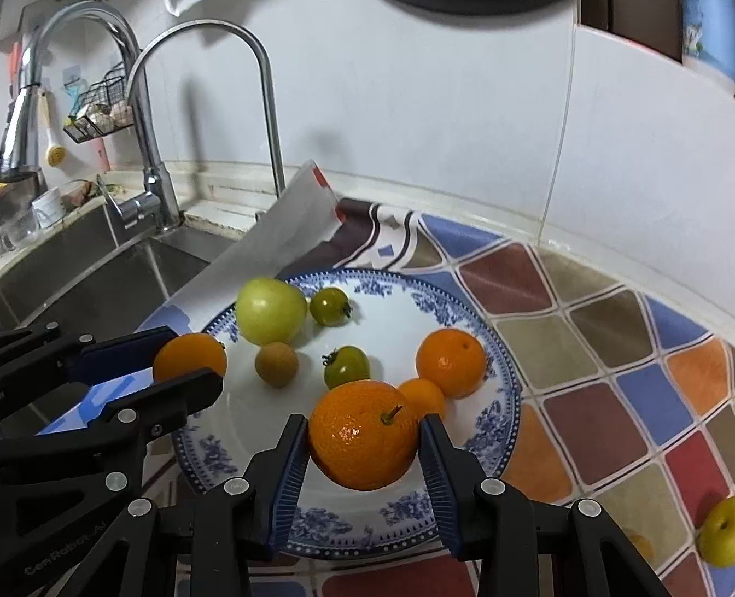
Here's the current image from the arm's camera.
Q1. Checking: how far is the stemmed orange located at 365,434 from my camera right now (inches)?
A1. The camera sees the stemmed orange located at 365,434 at a depth of 4.0 in.

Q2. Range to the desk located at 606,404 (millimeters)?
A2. The desk located at 606,404 has a depth from the camera of 188 mm.

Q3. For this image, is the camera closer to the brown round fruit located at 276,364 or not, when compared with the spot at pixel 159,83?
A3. yes

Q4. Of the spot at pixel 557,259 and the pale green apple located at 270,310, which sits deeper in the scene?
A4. Between the spot at pixel 557,259 and the pale green apple located at 270,310, the one lying at greater depth is the spot at pixel 557,259.

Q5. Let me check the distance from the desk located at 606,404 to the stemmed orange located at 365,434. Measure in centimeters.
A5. As the crow flies, the desk located at 606,404 to the stemmed orange located at 365,434 is 19.4 cm.

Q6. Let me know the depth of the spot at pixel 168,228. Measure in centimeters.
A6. From where the picture was taken, the spot at pixel 168,228 is about 45.2 cm away.

